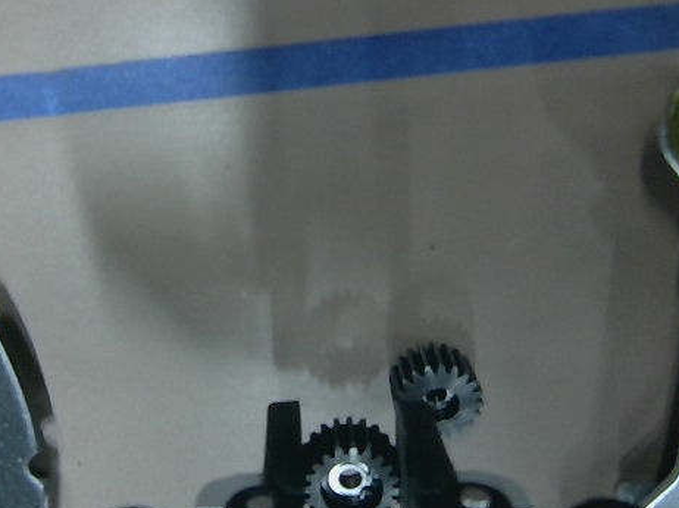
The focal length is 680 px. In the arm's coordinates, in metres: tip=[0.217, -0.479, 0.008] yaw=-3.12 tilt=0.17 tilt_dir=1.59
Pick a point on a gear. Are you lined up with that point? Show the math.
Gear: at (351, 488)
Where the gripper would land: (343, 403)
Error right in the image: about -0.001 m
Error up in the image: about 0.007 m (measured in the arm's xy plane; from this camera angle, the point appears below the landing spot)
Image right, in the arm's axes = (cos(yaw), sin(yaw)) = (cos(-3.12), sin(-3.12)) = (-1.000, -0.022)
Image up, in the arm's axes = (-sin(yaw), cos(yaw)) = (0.022, -1.000)
Move = error right * image right + error up * image up = -0.001 * (-1.000, -0.022) + 0.007 * (0.022, -1.000) = (0.001, -0.007) m
Goal = tip + move = (0.217, -0.479) + (0.001, -0.007) = (0.218, -0.486) m
Distance to move = sqrt(0.001^2 + (-0.007)^2) = 0.007 m
Lined up (within 0.02 m)? 0.007 < 0.02, so yes
